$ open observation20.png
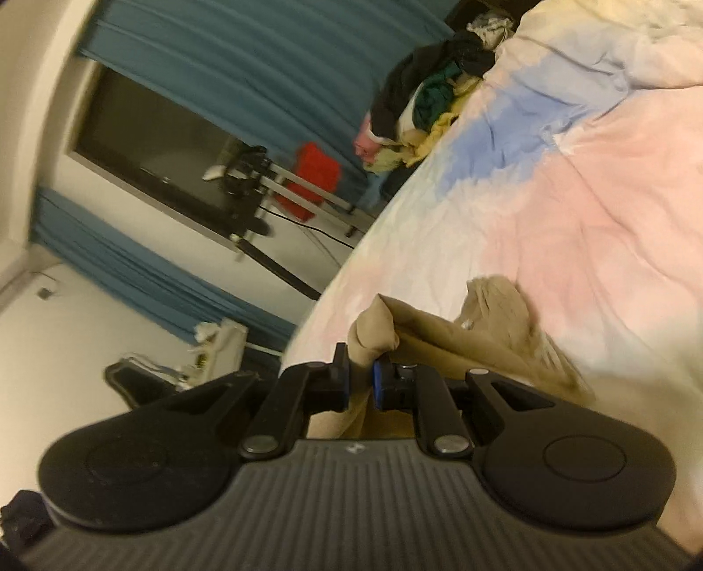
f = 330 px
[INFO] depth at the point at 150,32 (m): 1.08
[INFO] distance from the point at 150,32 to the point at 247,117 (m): 0.80
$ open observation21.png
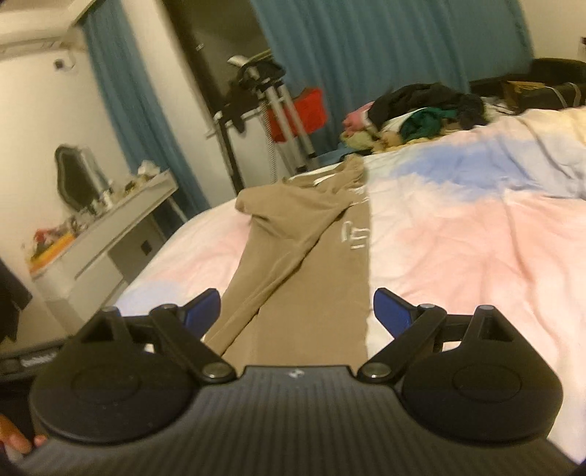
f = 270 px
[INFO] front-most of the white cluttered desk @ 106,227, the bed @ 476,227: bed
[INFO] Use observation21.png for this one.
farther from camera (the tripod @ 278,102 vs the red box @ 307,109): red box
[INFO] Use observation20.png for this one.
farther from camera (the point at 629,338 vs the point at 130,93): point at 130,93
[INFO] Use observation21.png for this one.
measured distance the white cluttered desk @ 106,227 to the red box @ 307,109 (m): 1.18
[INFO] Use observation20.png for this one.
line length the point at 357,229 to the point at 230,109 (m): 0.90
